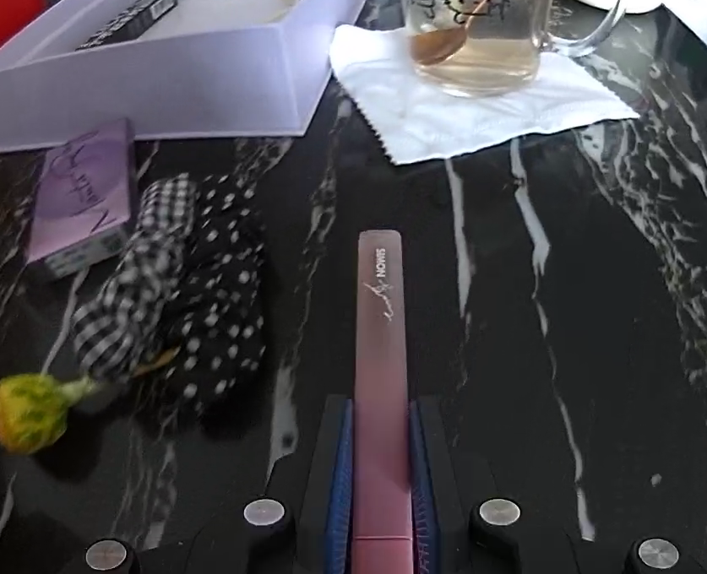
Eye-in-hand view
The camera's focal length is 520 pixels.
Operator: Point x=481, y=101 or point x=621, y=305, which one's closer?
Robot: Point x=621, y=305
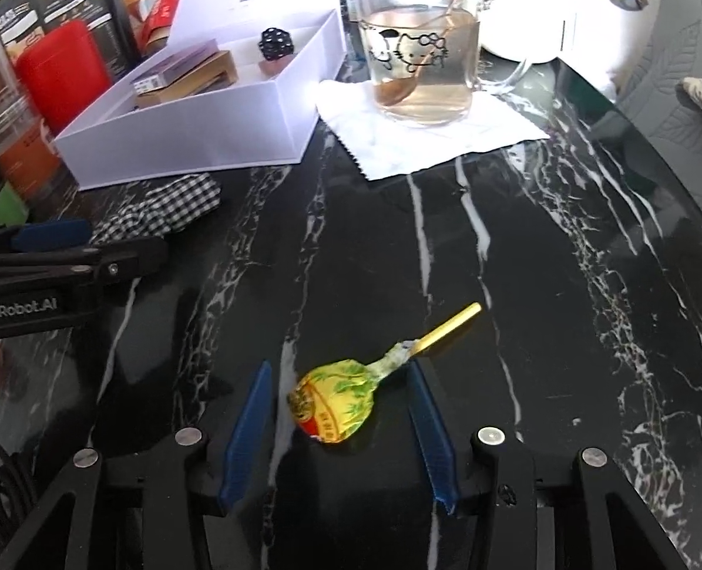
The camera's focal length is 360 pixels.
Operator: Point x=85, y=167 or point x=558, y=432, which one's closer?
Robot: Point x=558, y=432
